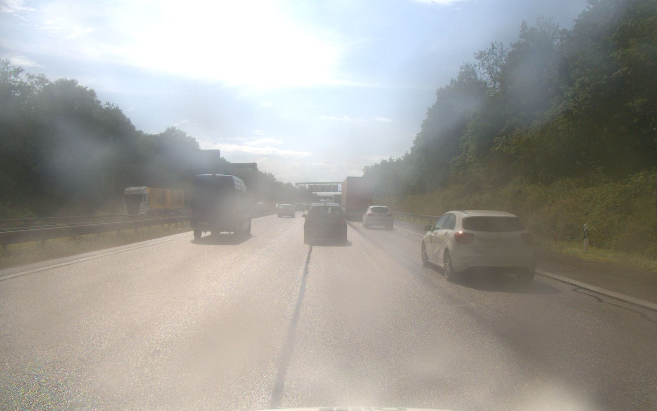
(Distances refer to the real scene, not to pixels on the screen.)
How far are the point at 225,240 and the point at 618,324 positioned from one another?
17950mm

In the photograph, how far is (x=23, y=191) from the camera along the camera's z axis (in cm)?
6620

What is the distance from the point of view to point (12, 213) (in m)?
56.5

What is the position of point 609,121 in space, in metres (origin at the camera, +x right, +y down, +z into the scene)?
(15.44, -4.29, 30.90)

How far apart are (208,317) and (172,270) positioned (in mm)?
5588

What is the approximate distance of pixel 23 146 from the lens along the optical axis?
66523mm

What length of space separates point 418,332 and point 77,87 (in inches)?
3262

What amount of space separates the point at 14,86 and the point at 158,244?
5111cm

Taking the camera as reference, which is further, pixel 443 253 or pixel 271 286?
pixel 443 253

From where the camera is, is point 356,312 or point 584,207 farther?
point 584,207

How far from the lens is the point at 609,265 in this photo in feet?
48.9

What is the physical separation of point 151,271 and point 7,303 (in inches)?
161

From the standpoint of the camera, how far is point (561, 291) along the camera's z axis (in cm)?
1002

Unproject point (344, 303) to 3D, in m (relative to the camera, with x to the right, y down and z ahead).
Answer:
(0.17, 1.51, 8.66)

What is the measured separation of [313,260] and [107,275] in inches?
230

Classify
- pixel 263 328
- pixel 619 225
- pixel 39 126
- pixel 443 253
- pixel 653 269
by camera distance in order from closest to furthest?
pixel 263 328 → pixel 443 253 → pixel 653 269 → pixel 619 225 → pixel 39 126

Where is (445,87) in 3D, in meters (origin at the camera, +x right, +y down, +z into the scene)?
(15.48, -15.13, 76.47)

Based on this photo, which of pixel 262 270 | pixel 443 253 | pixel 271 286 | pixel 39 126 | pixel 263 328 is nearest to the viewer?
pixel 263 328

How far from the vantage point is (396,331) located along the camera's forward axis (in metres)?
6.88

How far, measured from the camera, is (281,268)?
13.6 metres

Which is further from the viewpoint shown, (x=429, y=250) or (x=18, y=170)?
(x=18, y=170)

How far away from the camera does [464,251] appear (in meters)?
10.6

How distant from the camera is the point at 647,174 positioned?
2845 cm
